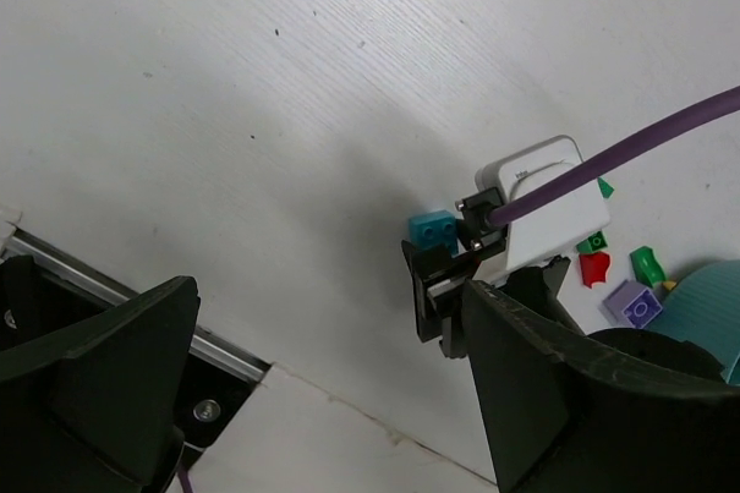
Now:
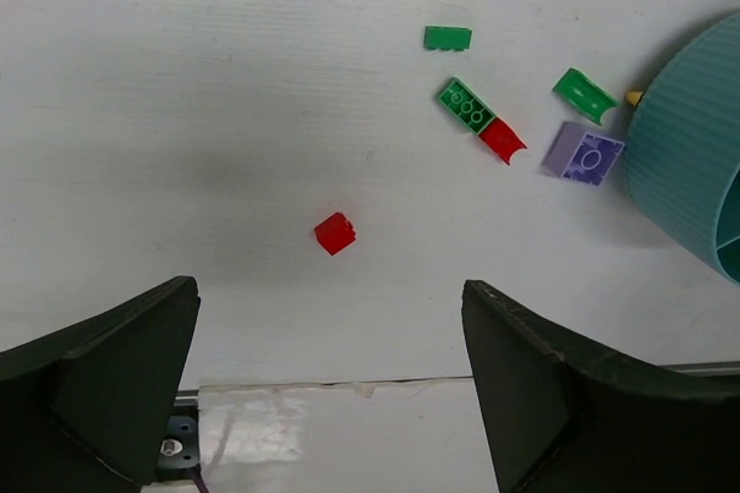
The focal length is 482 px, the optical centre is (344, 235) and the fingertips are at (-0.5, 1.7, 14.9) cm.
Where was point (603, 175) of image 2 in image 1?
[642, 325]
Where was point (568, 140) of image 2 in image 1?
[628, 291]
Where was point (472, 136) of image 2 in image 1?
[577, 255]
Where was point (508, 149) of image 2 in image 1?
[593, 277]
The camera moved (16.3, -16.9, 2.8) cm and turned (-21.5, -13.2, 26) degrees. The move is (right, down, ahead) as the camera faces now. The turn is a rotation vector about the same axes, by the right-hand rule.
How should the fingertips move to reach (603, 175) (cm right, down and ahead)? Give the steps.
Match in image 1: (642, 325)
Lens distortion: small
With the camera's turn undone = (642, 325) rotated by (21.5, 13.2, -26) degrees = (815, -64)
Disparity in y = -64 - 175 = -239 px
Pixels from centre = -64 - 235 = -299 px
Depth = (focal length · move down - pixels from centre · move ahead) / disparity = (482 · (-16.9) - (-299) · 2.8) / (-239) = (-8145.8 - (-837.2)) / (-239) = -7308.6 / (-239) = 30.6 cm
Right of the camera ≈ 16.6 cm
Down from the camera ≈ -3.9 cm
Offset = (right, down, depth) - fingertips = (16.6, -3.9, 30.6) - (-0.5, 1.7, 14.9) = (17.1, -5.6, 15.7) cm
Between the fingers? no
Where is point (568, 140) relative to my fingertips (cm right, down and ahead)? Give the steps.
Match in image 1: (628, 291)
Lens distortion: small
With the camera's turn undone = (628, 291) rotated by (21.5, 13.2, -26) degrees = (786, -99)
Disparity in y = -99 - 140 = -239 px
Pixels from centre = -99 - 235 = -334 px
Depth = (focal length · move down - pixels from centre · move ahead) / disparity = (482 · (-16.9) - (-334) · 2.8) / (-239) = (-8145.8 - (-935.2)) / (-239) = -7210.6 / (-239) = 30.2 cm
Right of the camera ≈ 14.2 cm
Down from the camera ≈ -6.1 cm
Offset = (right, down, depth) - fingertips = (14.2, -6.1, 30.2) - (-0.5, 1.7, 14.9) = (14.7, -7.8, 15.3) cm
Between the fingers? no
